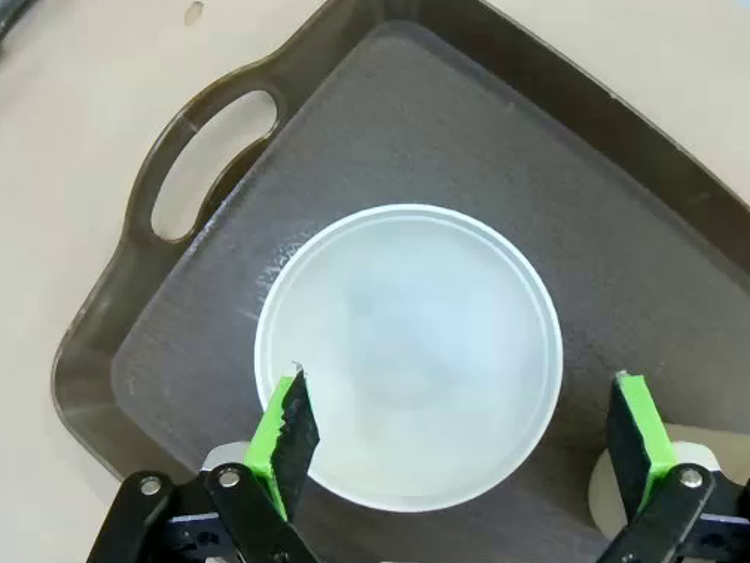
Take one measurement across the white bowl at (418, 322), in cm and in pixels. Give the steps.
Actual size ≈ 11.2 cm
Edges: (325, 228), (496, 482)
Size in the image = √((496 − 325)² + (482 − 228)²) = 306 px
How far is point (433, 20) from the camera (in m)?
0.262
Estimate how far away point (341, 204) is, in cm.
24.9
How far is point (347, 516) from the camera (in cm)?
22.5
